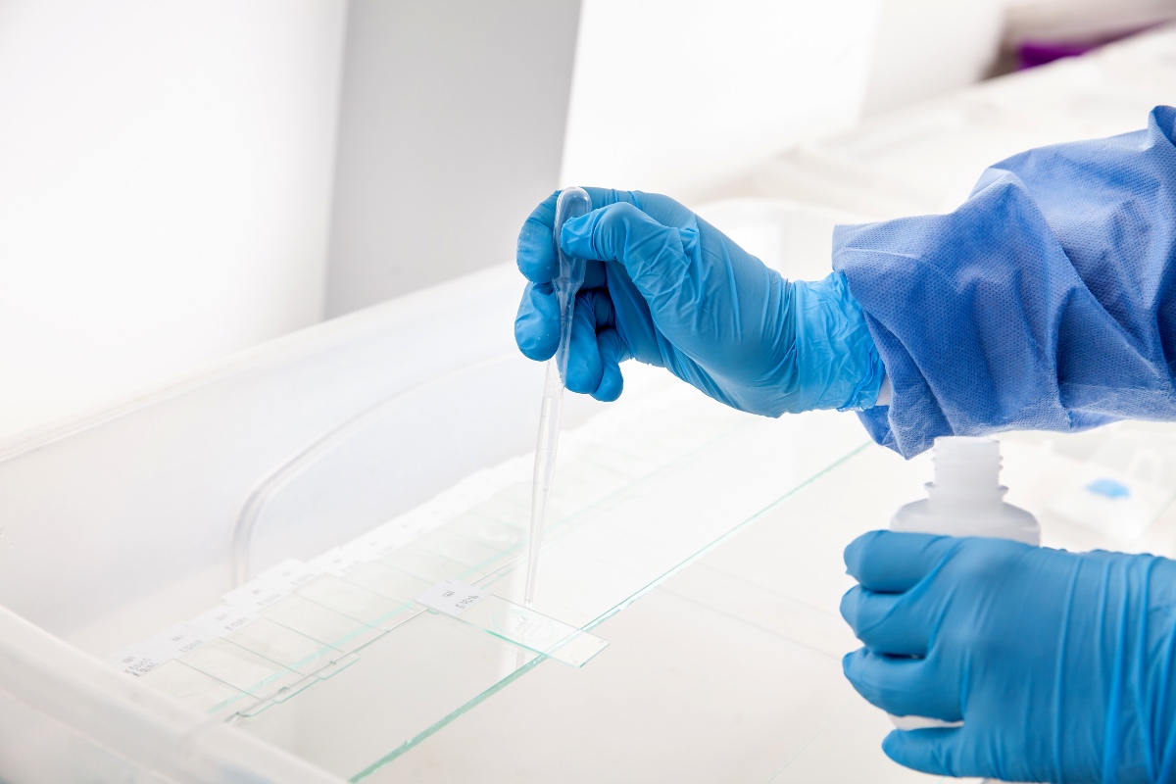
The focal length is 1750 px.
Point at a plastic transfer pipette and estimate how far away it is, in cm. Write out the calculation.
Pixel: (555, 378)
Edges: (527, 601), (576, 188)
Apparent span = sqrt((576 - 527)**2 + (601 - 188)**2) = 416 px
Physical span ~ 15.3 cm
Distance = focal length * physical span / apparent span = 1750 * 15.3 / 416 = 64.4 cm
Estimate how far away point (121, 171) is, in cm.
82.0
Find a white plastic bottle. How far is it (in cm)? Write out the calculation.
Pixel: (963, 512)
Edges: (918, 728), (980, 438)
Apparent span = sqrt((980 - 918)**2 + (728 - 438)**2) = 297 px
Physical span ~ 10.1 cm
Distance = focal length * physical span / apparent span = 1750 * 10.1 / 297 = 59.5 cm
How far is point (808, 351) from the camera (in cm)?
67.3
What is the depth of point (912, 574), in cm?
57.3
